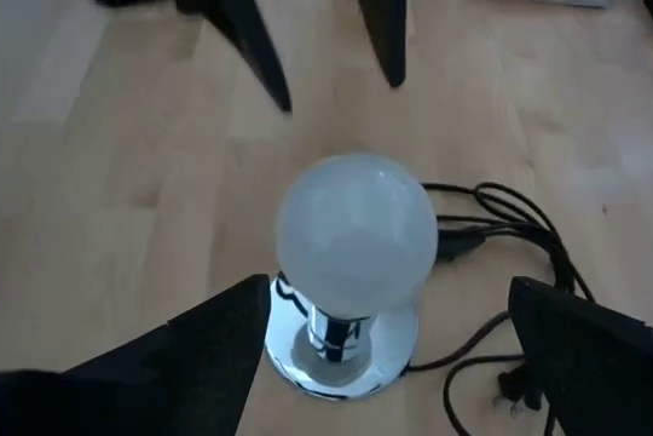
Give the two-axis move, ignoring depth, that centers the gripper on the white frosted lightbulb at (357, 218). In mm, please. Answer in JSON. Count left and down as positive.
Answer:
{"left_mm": 9, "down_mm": -11}
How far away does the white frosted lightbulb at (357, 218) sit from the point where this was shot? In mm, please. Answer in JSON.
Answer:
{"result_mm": 129}
